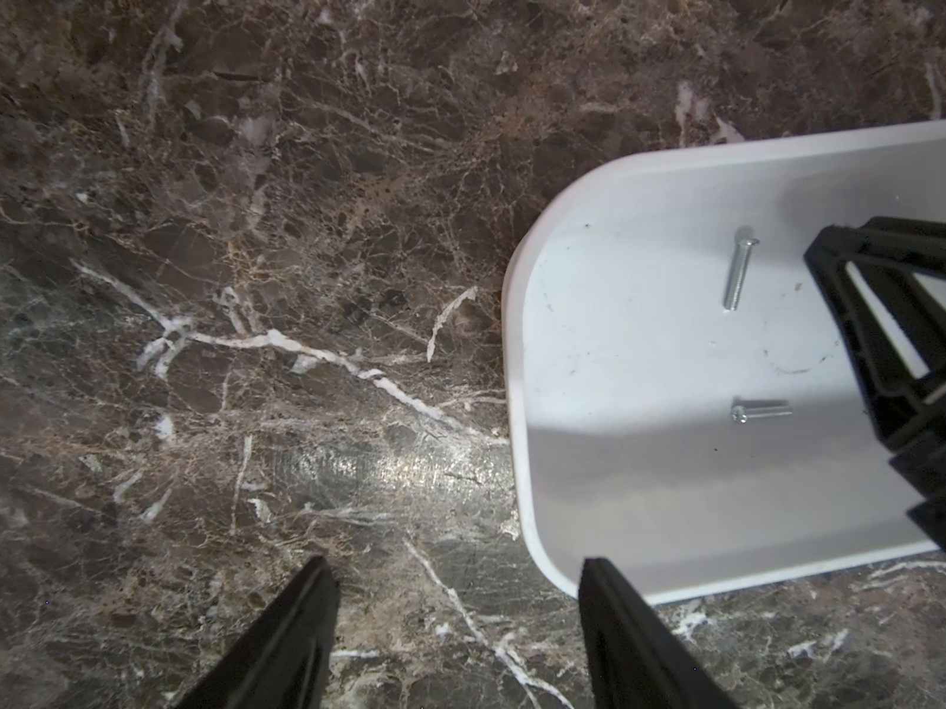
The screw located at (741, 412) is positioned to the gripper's right.
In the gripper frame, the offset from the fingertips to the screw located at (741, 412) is 15.0 cm to the right, 3.3 cm down and 11.3 cm forward.
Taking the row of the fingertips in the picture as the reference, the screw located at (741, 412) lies above it.
